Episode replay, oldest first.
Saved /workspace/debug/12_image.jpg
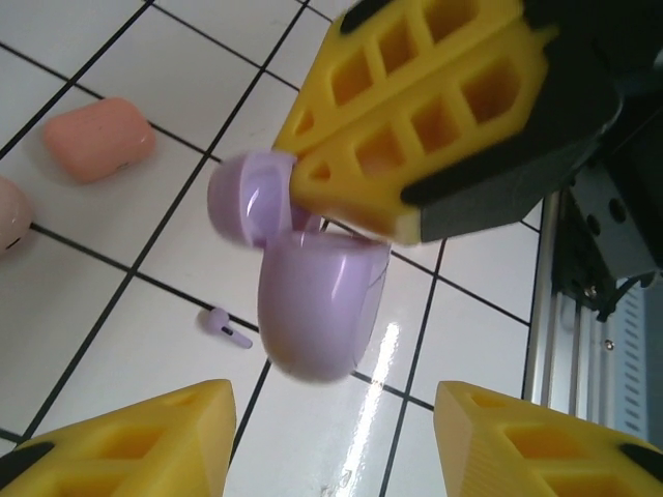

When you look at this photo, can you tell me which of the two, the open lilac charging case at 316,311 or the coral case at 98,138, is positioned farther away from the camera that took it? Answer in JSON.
{"estimate": "coral case"}
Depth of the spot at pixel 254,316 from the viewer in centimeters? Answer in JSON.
{"estimate_cm": 26.8}
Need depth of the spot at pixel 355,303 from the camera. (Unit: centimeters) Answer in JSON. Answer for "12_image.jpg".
{"estimate_cm": 7.3}
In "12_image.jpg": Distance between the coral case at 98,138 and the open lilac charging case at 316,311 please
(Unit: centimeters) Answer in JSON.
{"estimate_cm": 23.9}
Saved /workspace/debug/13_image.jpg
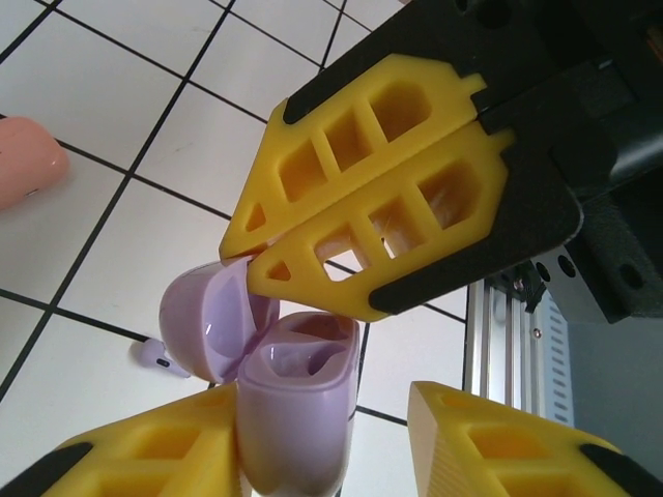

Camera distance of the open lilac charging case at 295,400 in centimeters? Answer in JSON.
{"estimate_cm": 6.5}
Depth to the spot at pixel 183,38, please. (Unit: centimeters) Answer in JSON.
{"estimate_cm": 33.9}
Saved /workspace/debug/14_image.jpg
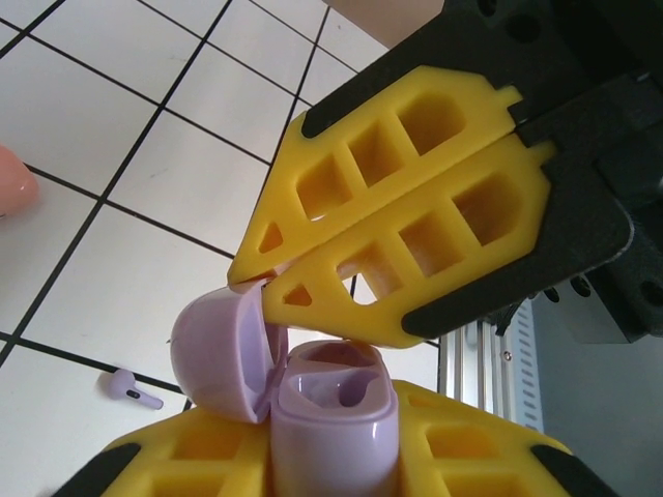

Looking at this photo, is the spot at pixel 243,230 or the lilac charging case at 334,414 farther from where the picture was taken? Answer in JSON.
{"estimate": "spot at pixel 243,230"}
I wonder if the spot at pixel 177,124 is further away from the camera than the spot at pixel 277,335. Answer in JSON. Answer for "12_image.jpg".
{"estimate": true}
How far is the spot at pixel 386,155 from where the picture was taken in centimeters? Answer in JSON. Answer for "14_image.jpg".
{"estimate_cm": 8.0}
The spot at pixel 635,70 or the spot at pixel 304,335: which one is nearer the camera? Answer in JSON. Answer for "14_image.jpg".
{"estimate": "spot at pixel 635,70"}
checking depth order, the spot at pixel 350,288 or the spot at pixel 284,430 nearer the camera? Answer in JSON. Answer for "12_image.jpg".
{"estimate": "spot at pixel 350,288"}
